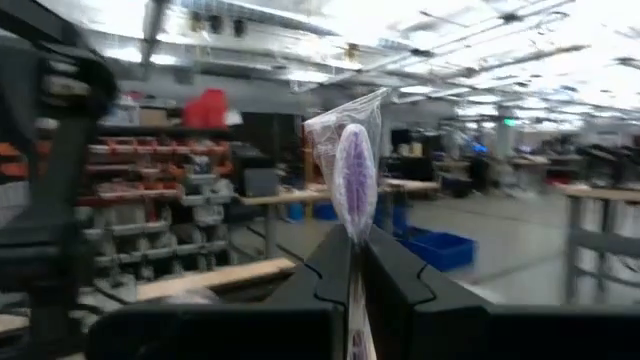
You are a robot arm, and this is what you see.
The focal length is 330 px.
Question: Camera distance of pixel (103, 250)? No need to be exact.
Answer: 1.8m.

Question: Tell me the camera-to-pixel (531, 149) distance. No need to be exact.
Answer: 5.1m.

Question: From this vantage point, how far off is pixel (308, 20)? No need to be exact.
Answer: 3.8m.

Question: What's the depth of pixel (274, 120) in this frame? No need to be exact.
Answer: 4.8m.

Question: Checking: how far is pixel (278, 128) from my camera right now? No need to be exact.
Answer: 4.8m.

